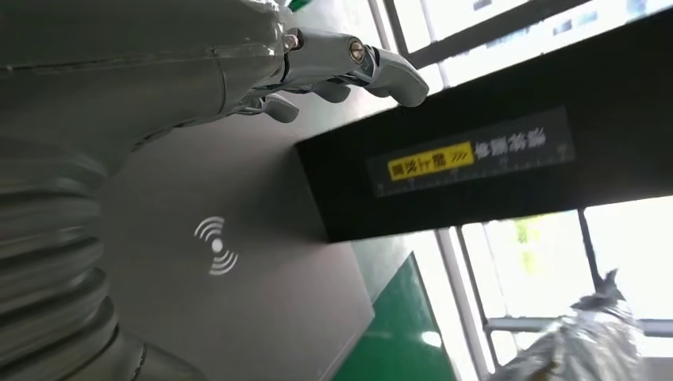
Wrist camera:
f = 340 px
Input: Estimate, in the real 3D scene, the distance from the spot at pixel (110, 246) to the spot at pixel (140, 160). (in inches)
Output: 3.0 inches
Input: I'm checking: the spot at pixel (140, 160) further than 6 inches from the camera? Return a boolean.
Output: true
Input: Estimate depth: the spot at pixel (110, 246). (in inches)
Output: 10.1 inches
